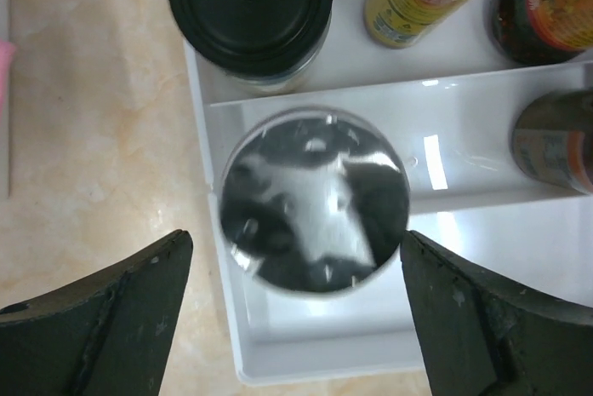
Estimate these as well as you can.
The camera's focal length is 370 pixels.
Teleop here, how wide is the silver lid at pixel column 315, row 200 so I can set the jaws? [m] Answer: About 0.055 m across.
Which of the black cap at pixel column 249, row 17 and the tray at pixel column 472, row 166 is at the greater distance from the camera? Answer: Farther: the tray
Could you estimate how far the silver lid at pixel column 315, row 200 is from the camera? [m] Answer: Looks like 0.105 m.
